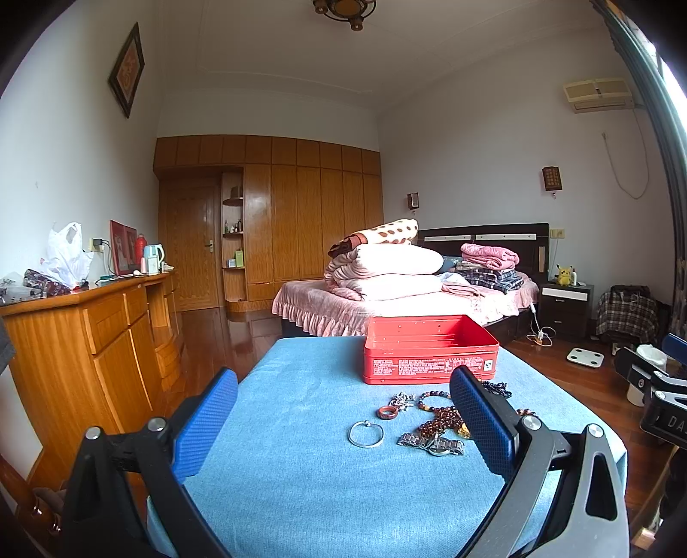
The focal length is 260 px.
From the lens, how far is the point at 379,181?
4.215 metres

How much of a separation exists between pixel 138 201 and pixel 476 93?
4.284 m

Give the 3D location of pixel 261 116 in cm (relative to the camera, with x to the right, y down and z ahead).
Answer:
(-122.9, -262.0, 316.6)

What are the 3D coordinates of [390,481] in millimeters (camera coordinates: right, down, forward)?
(49, 196, 220)

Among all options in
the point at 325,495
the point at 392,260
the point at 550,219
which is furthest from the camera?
the point at 550,219

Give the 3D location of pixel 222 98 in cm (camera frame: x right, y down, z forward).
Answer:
(-181.4, -290.6, 283.1)

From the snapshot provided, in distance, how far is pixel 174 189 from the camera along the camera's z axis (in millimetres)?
3208

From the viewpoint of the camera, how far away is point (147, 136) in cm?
214.2

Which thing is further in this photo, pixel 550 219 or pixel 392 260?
pixel 550 219

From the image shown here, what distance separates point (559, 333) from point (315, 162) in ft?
12.528

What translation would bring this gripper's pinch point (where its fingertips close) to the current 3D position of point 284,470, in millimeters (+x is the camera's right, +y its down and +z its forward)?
(-65, 162, 108)

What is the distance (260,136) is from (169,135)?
1381 millimetres

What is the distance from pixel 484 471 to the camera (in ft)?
0.677

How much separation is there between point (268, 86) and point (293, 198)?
1931 millimetres

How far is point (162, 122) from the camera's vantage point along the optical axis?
2.509 m

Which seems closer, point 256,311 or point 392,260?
point 392,260

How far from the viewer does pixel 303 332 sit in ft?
6.730

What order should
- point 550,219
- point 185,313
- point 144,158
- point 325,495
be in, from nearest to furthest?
point 325,495
point 550,219
point 144,158
point 185,313

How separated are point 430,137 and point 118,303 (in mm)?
3912

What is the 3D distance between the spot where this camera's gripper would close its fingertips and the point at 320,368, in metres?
0.412

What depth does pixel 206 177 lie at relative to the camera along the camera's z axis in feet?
11.022

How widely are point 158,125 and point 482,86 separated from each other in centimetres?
438.7

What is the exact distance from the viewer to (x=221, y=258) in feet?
11.907

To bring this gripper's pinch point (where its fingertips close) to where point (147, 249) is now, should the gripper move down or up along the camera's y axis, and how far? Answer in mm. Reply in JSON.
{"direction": "up", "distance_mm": 377}

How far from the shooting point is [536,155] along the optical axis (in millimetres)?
1916

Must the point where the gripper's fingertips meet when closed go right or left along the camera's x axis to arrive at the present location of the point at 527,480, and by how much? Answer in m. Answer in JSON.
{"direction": "right", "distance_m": 0.045}

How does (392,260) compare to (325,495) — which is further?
(392,260)
